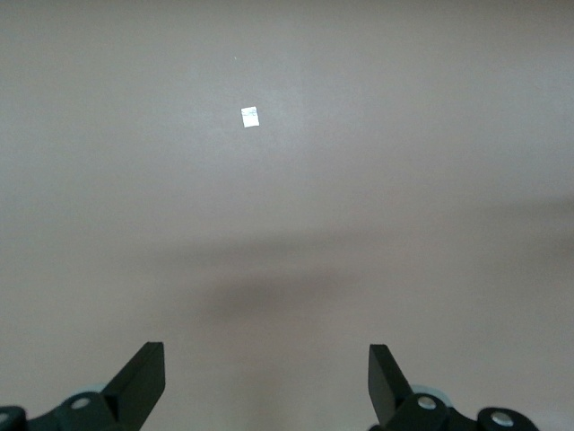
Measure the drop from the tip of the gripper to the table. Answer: 430 millimetres
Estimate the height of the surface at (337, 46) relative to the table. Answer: 0 millimetres
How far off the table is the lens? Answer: 581 millimetres
